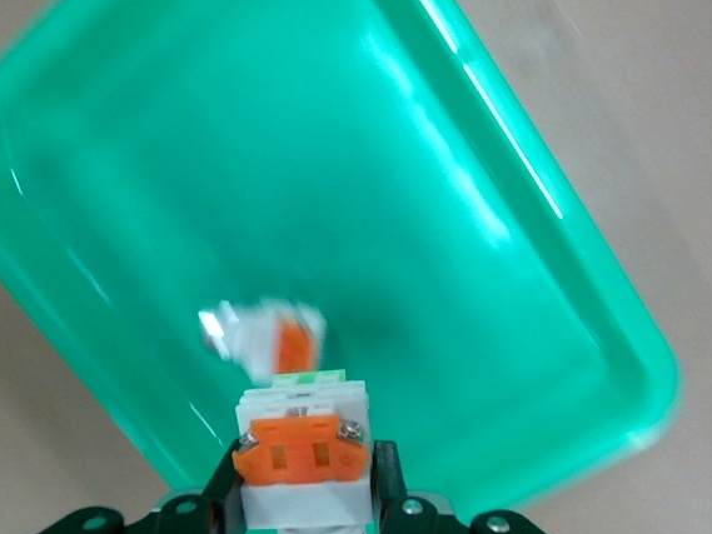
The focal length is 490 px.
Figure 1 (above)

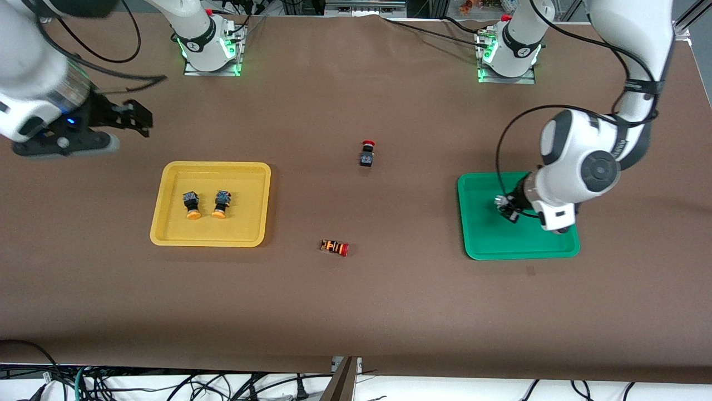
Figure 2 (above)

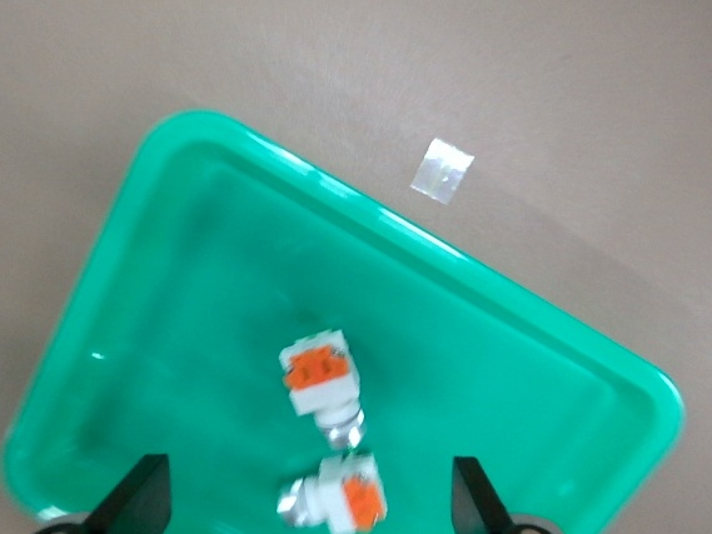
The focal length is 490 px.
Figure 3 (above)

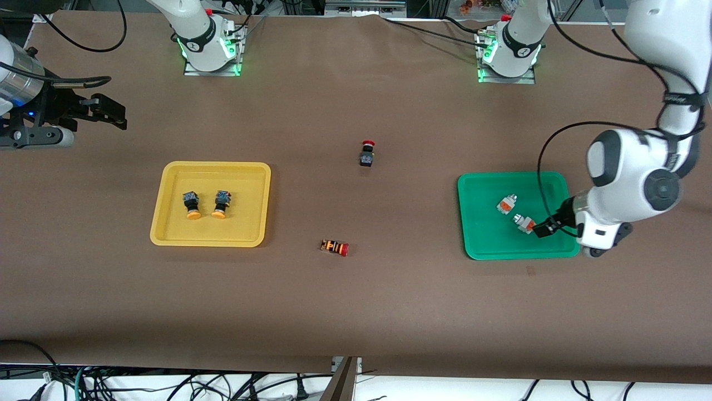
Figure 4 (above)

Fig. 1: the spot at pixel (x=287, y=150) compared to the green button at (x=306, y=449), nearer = the green button at (x=306, y=449)
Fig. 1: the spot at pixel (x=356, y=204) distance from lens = 256 mm
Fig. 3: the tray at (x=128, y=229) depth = 246 mm
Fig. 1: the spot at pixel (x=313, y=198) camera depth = 258 mm
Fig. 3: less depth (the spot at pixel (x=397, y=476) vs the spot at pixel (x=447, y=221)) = the spot at pixel (x=447, y=221)
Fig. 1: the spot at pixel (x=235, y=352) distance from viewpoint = 250 mm
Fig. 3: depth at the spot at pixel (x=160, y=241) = 271 mm
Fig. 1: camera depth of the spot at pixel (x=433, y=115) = 243 mm
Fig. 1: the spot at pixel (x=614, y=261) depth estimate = 227 mm
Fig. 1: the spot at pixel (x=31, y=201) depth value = 275 mm
